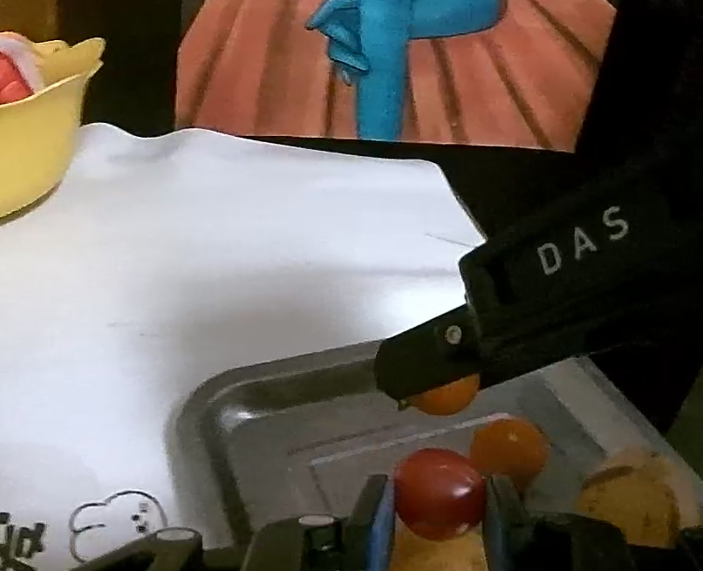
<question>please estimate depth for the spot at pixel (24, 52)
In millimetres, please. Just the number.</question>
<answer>368</answer>
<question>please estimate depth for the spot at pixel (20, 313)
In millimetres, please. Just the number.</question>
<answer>340</answer>
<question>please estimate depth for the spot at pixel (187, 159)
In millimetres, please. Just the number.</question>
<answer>536</answer>
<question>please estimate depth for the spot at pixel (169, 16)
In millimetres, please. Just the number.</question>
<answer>728</answer>
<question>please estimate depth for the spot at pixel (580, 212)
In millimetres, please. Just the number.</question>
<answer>111</answer>
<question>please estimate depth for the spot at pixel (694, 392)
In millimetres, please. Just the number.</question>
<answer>871</answer>
